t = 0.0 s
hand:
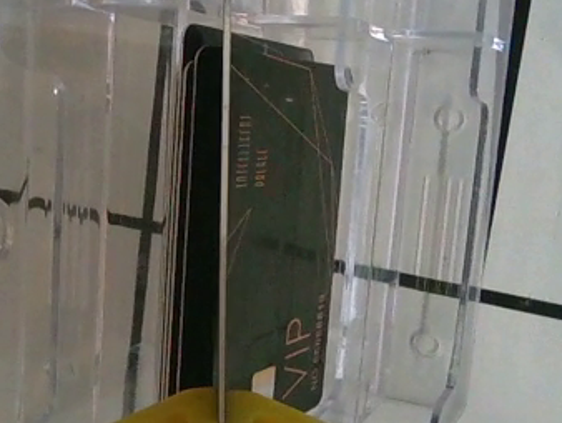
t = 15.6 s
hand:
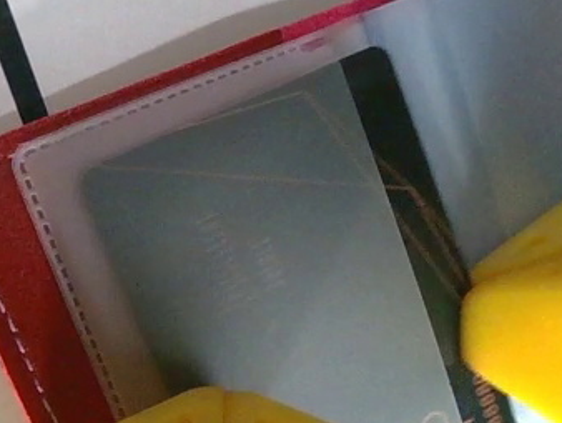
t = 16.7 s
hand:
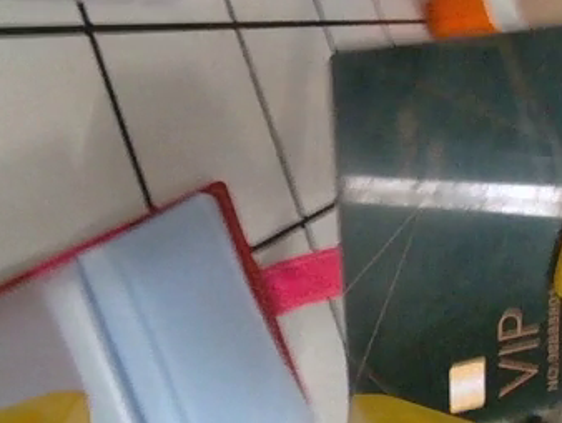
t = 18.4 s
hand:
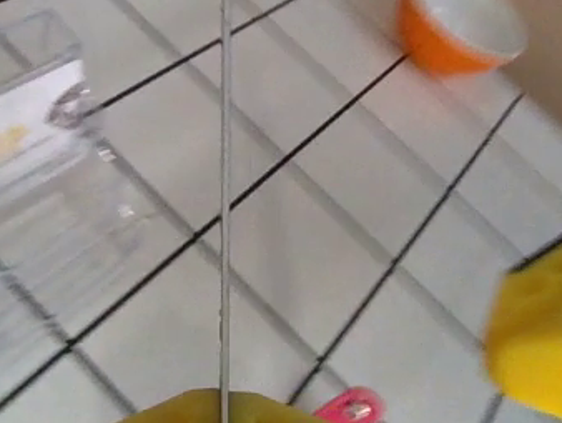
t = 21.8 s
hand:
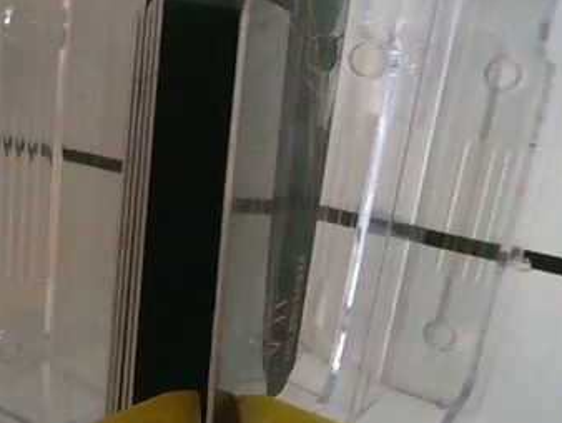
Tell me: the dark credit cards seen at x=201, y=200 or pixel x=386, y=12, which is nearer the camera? dark credit cards seen at x=201, y=200
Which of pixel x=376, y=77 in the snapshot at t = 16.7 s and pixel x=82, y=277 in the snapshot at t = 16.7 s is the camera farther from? pixel x=82, y=277 in the snapshot at t = 16.7 s
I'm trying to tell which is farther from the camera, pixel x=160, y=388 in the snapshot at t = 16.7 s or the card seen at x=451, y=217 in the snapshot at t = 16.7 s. pixel x=160, y=388 in the snapshot at t = 16.7 s
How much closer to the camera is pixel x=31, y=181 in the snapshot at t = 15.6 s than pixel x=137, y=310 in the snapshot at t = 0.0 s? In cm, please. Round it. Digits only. 13
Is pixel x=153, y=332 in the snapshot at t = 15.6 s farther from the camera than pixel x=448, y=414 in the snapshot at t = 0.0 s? no
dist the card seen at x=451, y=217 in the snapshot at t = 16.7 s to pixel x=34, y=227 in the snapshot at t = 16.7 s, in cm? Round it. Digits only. 12
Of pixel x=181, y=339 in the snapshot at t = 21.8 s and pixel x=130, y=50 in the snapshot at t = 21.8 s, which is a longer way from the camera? pixel x=130, y=50 in the snapshot at t = 21.8 s
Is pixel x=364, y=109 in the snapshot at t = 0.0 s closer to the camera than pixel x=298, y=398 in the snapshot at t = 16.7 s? yes
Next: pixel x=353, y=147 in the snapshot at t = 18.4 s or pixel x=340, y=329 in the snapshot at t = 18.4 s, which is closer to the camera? pixel x=340, y=329 in the snapshot at t = 18.4 s
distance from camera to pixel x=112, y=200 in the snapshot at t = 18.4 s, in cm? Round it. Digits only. 37
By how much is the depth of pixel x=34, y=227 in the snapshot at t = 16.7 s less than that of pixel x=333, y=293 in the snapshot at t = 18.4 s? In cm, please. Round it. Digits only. 22
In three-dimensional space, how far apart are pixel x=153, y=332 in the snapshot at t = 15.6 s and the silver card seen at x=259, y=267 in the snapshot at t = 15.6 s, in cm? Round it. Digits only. 2
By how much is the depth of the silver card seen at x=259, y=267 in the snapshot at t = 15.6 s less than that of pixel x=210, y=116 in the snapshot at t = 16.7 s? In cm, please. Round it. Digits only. 18
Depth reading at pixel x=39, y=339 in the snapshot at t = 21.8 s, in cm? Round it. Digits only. 21
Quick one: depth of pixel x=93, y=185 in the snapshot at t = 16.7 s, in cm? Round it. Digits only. 21
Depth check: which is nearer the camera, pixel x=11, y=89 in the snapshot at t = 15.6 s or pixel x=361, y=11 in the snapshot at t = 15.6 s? pixel x=11, y=89 in the snapshot at t = 15.6 s
